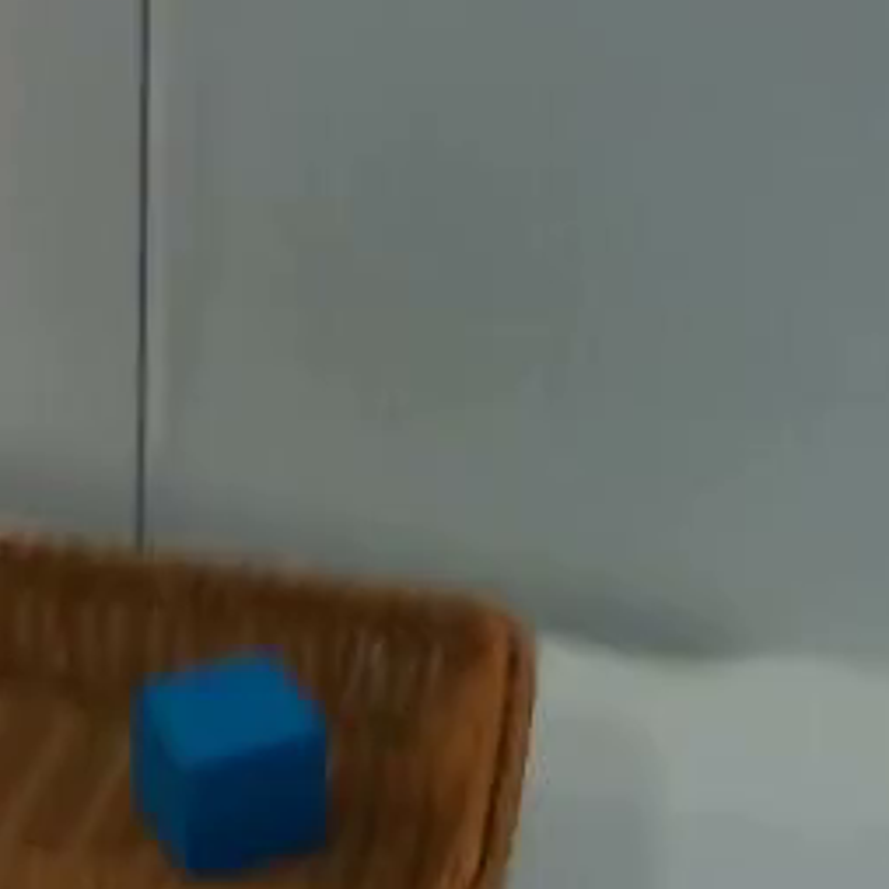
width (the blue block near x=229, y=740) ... 2.5in.
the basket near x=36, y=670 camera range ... 31.2in.
